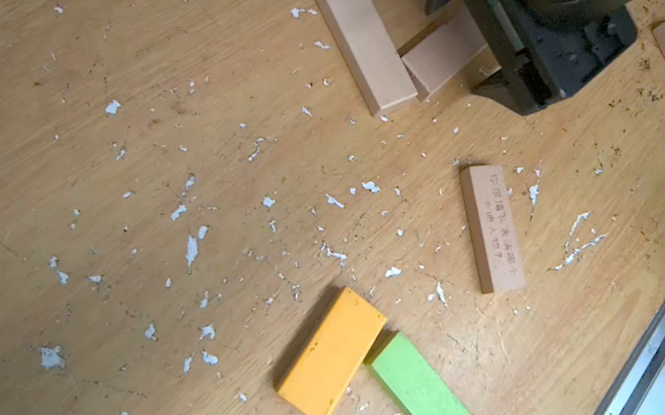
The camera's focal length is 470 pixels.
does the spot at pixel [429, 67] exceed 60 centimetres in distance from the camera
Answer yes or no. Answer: No.
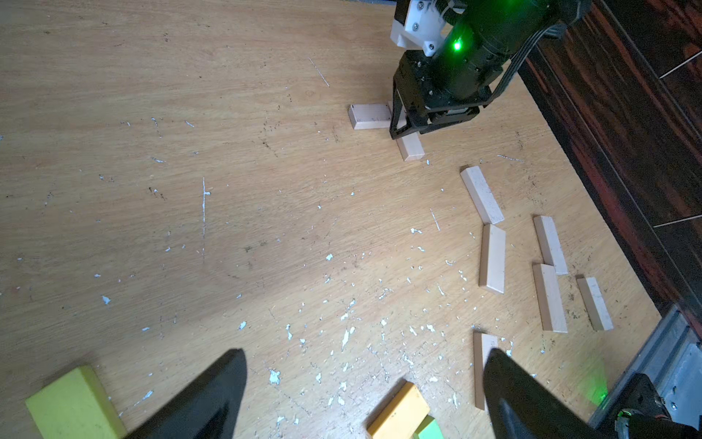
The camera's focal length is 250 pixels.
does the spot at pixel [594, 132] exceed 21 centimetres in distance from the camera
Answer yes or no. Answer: Yes.
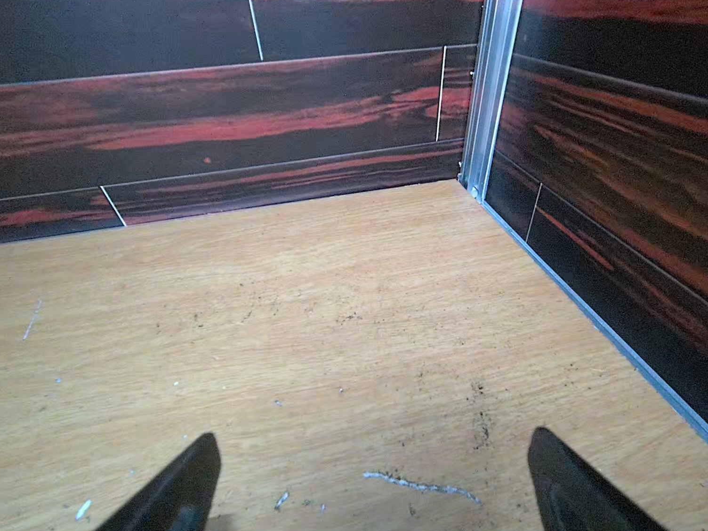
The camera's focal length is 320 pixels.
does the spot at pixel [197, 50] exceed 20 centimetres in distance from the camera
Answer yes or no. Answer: Yes.
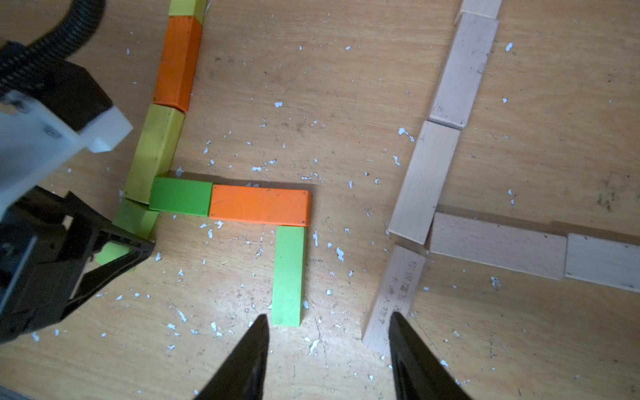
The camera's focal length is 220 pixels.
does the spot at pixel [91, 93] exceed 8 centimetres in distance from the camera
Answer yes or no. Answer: Yes.
